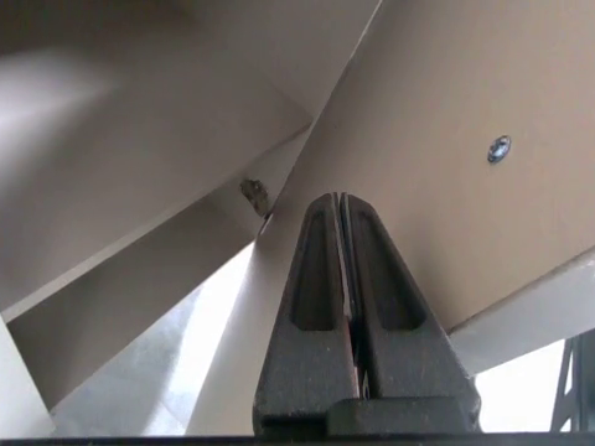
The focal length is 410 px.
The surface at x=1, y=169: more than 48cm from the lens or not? No.
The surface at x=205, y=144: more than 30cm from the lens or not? Yes.
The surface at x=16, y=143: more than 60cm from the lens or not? No.
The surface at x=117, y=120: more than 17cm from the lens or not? Yes.
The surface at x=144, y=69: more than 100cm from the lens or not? No.
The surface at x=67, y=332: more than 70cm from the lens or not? No.
